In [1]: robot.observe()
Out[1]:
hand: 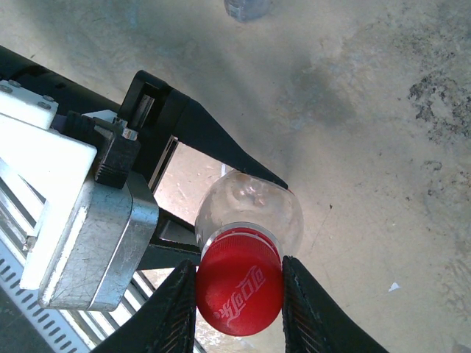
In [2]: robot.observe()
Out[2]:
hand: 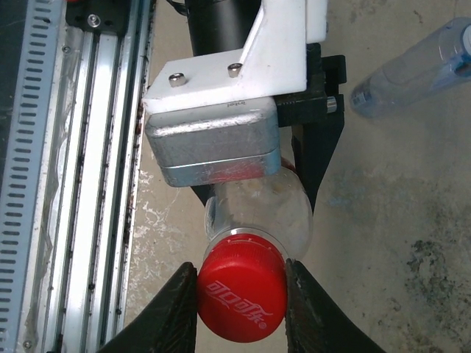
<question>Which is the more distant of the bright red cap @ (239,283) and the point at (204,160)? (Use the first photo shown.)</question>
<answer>point at (204,160)</answer>
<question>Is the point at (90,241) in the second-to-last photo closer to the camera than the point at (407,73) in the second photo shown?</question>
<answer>yes</answer>
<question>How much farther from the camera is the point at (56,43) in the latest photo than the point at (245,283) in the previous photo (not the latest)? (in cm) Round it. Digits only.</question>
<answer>26</answer>
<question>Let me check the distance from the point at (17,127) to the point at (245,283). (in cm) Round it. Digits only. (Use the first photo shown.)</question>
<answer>8</answer>
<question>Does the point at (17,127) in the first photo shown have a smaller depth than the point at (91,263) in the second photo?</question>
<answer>yes</answer>
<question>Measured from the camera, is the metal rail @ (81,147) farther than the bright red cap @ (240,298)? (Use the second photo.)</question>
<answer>yes</answer>
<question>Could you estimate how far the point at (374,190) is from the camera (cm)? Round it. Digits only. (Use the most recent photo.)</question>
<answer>39</answer>
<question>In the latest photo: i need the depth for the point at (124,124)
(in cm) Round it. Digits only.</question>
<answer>36</answer>
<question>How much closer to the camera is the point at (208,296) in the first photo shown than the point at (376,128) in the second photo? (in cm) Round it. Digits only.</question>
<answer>31</answer>
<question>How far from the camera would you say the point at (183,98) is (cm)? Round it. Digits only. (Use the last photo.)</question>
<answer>9</answer>
